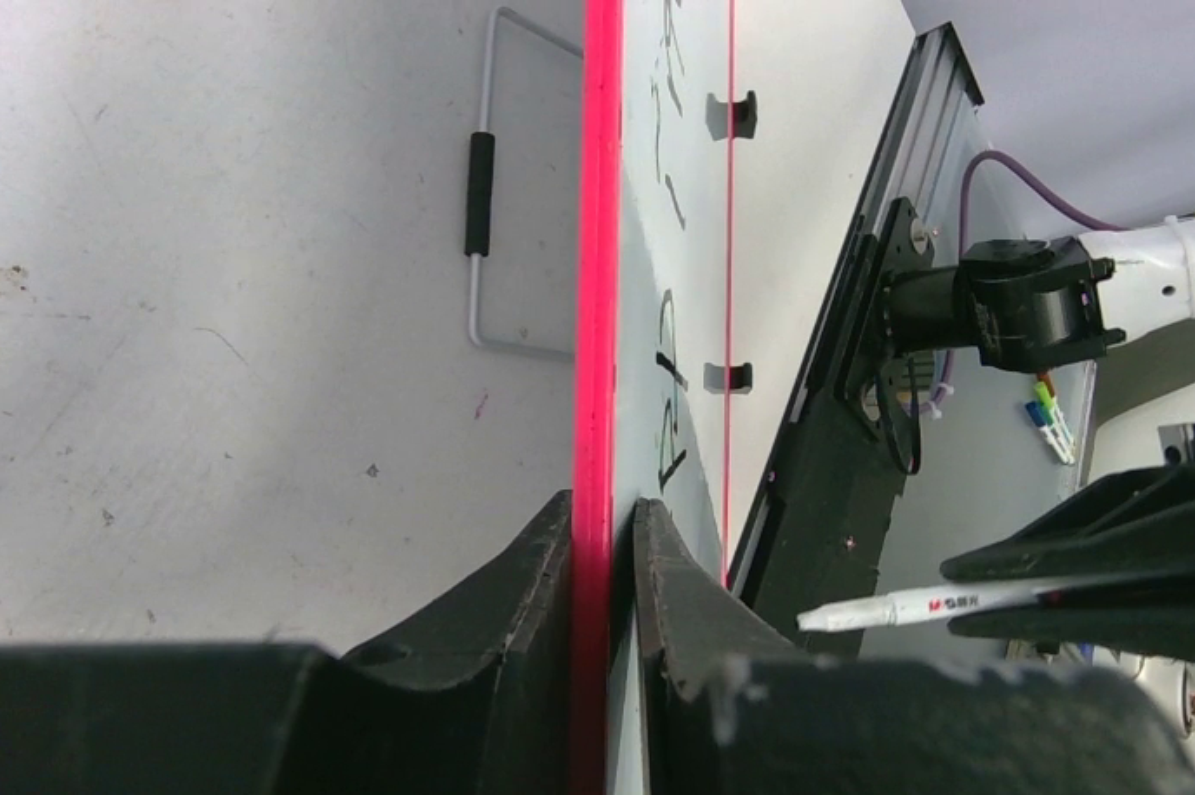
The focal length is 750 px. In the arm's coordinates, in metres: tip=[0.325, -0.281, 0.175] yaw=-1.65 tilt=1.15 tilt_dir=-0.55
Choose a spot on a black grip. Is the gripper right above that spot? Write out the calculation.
Black grip: pixel (481, 139)
Spot straight below the gripper: (289, 492)
Error right in the image ≈ 0.073 m
Error up in the image ≈ 0.150 m
Image right, in the arm's axes = (cos(yaw), sin(yaw)) = (cos(-1.65), sin(-1.65)) = (-0.079, -0.997)
Image up, in the arm's axes = (-sin(yaw), cos(yaw)) = (0.997, -0.079)
Move = error right · image right + error up · image up = 0.073 · (-0.079, -0.997) + 0.150 · (0.997, -0.079) = (0.144, -0.085) m
New position = tip + move = (0.325, -0.281) + (0.144, -0.085) = (0.469, -0.366) m
Length of the move = √(0.144² + (-0.085)²) = 0.167 m
Lined up (within 0.02 m)? 0.167 ≥ 0.02, so no
